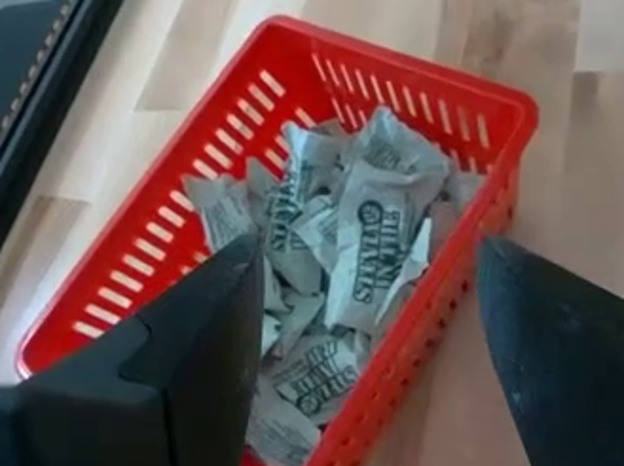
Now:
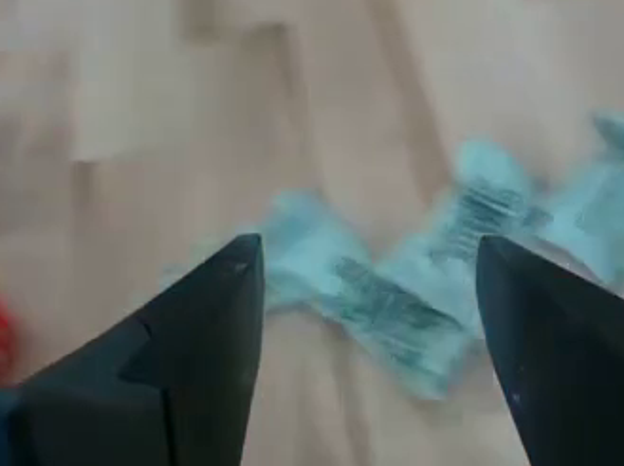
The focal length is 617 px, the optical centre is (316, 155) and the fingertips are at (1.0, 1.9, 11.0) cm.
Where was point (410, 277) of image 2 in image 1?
out of view
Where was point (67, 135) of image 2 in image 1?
[571, 43]
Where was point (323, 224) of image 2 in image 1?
out of view
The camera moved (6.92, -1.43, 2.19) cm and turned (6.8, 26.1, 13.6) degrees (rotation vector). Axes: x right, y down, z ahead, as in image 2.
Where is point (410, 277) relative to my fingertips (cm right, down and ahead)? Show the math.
Match in image 1: out of view, so can't triangulate
Depth by eye ~ 17.2 cm
Right of the camera = (x - centre x) * depth / focal length = (410 - 316) * 17.2 / 617 = 2.6 cm
Down from the camera = (y - centre y) * depth / focal length = (277 - 155) * 17.2 / 617 = 3.4 cm
Offset = (right, down, depth) - fingertips = (2.6, 3.4, 17.2) - (1.0, 1.9, 11.0) = (1.6, 1.5, 6.2) cm
Between the fingers? no
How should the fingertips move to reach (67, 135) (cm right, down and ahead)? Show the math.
Match in image 1: (571, 43)
Lens distortion: small
With the camera's turn undone = (571, 43) rotated by (-6.8, -26.1, -13.6) degrees = (255, 103)
Disparity in x = 255 - 67 = 188 px
Pixels from centre = 255 - 316 = -61 px
Depth = (focal length * move right - pixels from centre * move ahead) / disparity = (617 * 6.92 - (-61) * 2.19) / 188 = (4269.64 - (-133.59)) / 188 = 4403.23 / 188 = 23.4 cm
Right of the camera = (x - centre x) * depth / focal length = (67 - 316) * 23.4 / 617 = -9.4 cm
Down from the camera = (y - centre y) * depth / focal length = (135 - 155) * 23.4 / 617 = -0.8 cm
Offset = (right, down, depth) - fingertips = (-9.4, -0.8, 23.4) - (1.0, 1.9, 11.0) = (-10.4, -2.7, 12.4) cm
Between the fingers? no
